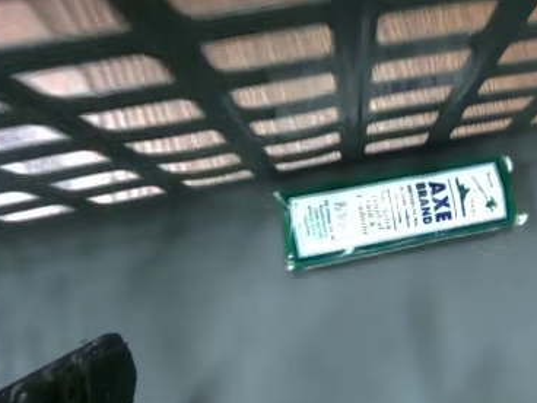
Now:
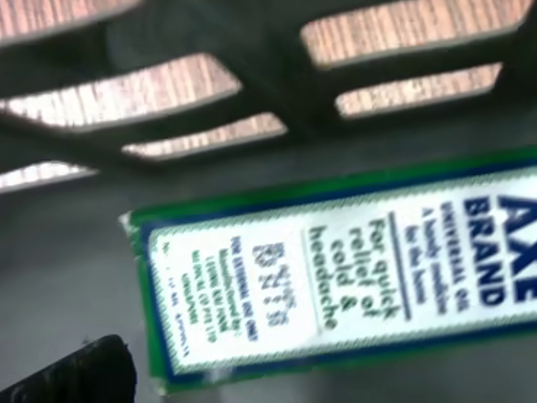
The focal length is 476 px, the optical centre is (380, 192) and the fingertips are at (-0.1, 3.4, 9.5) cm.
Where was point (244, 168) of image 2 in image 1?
[312, 171]
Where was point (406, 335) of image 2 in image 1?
[395, 236]
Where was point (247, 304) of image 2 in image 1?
[330, 226]
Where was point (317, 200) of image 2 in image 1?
[359, 184]
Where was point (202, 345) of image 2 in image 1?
[312, 244]
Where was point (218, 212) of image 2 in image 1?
[318, 190]
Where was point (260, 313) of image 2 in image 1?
[336, 230]
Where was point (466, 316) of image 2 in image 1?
[417, 228]
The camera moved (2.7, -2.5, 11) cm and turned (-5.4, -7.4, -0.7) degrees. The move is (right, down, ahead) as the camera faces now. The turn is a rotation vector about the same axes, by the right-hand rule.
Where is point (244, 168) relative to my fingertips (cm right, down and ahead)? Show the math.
In image 1: (312, 171)
Lens distortion: small
With the camera's turn undone = (312, 171) rotated by (5.4, 7.4, 0.7) degrees = (374, 126)
Disparity in x = 374 − 244 = 130 px
Pixels from centre = 374 − 380 = -6 px
Depth = (focal length × move right − pixels from centre × move ahead) / disparity = (476 × 2.7 − (-6) × 11) / 130 = (1285.2 − (-66)) / 130 = 1351.2 / 130 = 10.4 cm
Right of the camera = (x − centre x) × depth / focal length = (244 − 380) × 10.4 / 476 = -3.0 cm
Down from the camera = (y − centre y) × depth / focal length = (168 − 192) × 10.4 / 476 = -0.5 cm
From the fingertips = (right, down, depth) − fingertips = (-3.0, -0.5, 10.4) − (-0.1, 3.4, 9.5) = (-2.9, -3.9, 0.9) cm
Is that point where the fingertips would close? no
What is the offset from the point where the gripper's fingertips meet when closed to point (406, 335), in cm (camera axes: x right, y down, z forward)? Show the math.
In image 1: (395, 236)
Lens distortion: small
With the camera's turn undone = (395, 236) rotated by (5.4, 7.4, 0.7) degrees = (457, 192)
Disparity in y = 192 − 335 = -143 px
Pixels from centre = 192 − 192 = 0 px
Depth = (focal length × move down − pixels from centre × move ahead) / disparity = (476 × (-2.5) − 0 × 11) / (-143) = (-1190 − 0) / (-143) = -1190 / (-143) = 8.3 cm
Right of the camera = (x − centre x) × depth / focal length = (406 − 380) × 8.3 / 476 = 0.5 cm
Down from the camera = (y − centre y) × depth / focal length = (335 − 192) × 8.3 / 476 = 2.5 cm
From the fingertips = (right, down, depth) − fingertips = (0.5, 2.5, 8.3) − (-0.1, 3.4, 9.5) = (0.6, -0.9, -1.2) cm
Is that point where the fingertips would close? maybe
